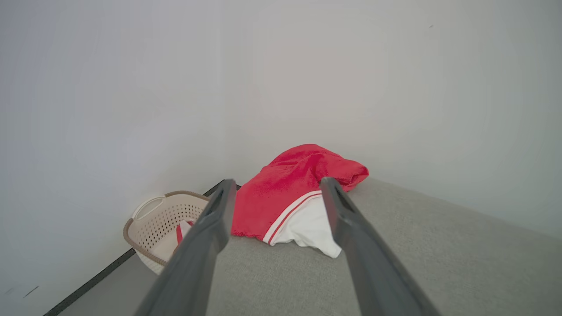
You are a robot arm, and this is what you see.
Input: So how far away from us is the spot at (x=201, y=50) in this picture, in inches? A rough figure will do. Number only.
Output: 27
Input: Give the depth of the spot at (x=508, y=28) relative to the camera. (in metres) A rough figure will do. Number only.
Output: 0.41
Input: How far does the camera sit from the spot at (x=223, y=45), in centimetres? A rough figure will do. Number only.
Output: 71
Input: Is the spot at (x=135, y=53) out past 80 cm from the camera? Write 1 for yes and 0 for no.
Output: 0
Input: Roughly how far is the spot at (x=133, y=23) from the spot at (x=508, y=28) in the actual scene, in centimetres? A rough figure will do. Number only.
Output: 83
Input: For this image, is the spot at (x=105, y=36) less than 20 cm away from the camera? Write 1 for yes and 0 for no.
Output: 0
